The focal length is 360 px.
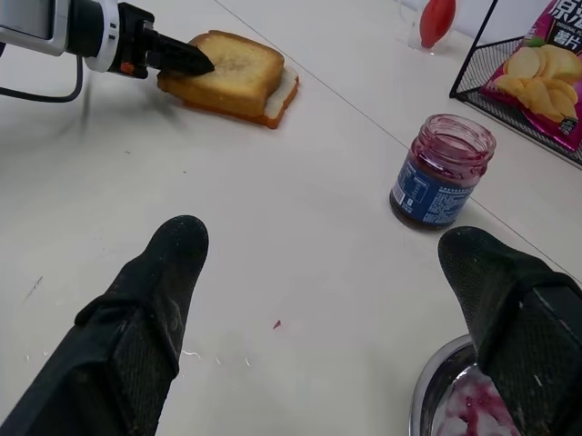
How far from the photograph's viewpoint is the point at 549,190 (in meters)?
0.362

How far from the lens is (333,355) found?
216mm

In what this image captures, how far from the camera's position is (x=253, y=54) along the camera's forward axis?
1.411 ft

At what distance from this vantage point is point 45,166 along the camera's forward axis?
0.978ft

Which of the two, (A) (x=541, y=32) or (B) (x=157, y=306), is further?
(A) (x=541, y=32)

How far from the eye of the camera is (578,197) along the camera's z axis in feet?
1.178

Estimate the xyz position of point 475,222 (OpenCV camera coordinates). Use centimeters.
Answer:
(16.7, 0.4, 31.5)

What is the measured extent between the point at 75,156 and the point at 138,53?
0.377 feet

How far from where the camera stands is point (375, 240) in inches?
11.25

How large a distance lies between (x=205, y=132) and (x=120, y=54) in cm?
10.3

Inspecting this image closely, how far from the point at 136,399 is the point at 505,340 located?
2.89 inches

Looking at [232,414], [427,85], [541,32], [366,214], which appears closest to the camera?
[232,414]

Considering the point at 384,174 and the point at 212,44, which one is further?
the point at 212,44

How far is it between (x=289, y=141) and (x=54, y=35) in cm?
22.2

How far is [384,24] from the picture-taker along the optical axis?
0.663m

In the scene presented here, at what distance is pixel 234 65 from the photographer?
0.403m

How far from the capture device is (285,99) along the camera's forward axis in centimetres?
40.6

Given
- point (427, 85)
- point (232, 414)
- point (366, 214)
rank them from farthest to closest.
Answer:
point (427, 85) → point (366, 214) → point (232, 414)

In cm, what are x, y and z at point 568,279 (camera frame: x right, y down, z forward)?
(5.5, 1.2, 6.8)

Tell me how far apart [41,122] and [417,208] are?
0.353 meters

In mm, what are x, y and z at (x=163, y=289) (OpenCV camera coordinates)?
(-25, 14, 72)

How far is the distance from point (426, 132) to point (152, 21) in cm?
27.9
